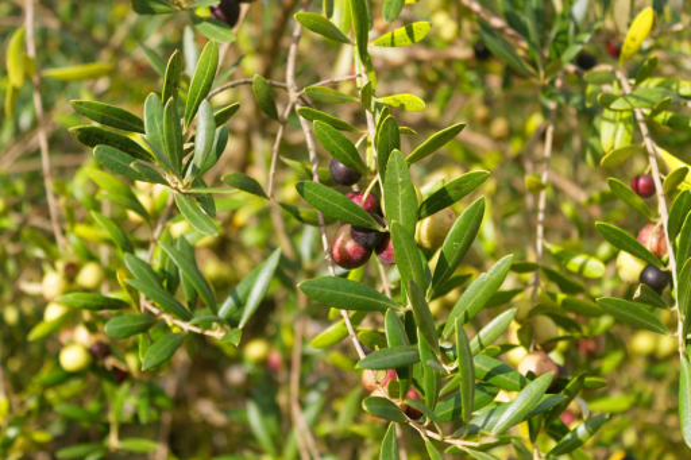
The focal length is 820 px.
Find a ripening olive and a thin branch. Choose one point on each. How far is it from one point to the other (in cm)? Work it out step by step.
Ripening olive: pixel (348, 250), depth ~ 37.2 cm
Thin branch: pixel (660, 203), depth ~ 40.3 cm
Difference in the image plane ~ 15.6 cm
Depth difference = 40.3 - 37.2 = 3.1 cm
Distance = sqrt(difference in the image plane**2 + depth difference**2) = sqrt(15.6**2 + 3.1**2) = 15.9 cm
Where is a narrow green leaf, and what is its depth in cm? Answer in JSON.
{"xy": [346, 294], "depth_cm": 35.0}
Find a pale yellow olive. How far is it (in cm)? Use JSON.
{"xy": [435, 230], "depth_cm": 39.0}
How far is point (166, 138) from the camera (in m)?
0.351
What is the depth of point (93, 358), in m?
0.551
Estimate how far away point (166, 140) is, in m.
0.352
